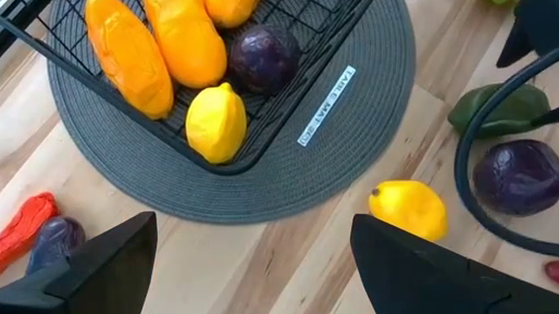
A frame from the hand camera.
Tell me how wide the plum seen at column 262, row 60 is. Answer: 6.2 cm
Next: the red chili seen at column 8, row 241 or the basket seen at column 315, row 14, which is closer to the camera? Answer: the red chili
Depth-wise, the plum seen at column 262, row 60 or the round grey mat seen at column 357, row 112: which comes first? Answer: the plum
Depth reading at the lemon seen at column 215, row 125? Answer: 29.5 cm
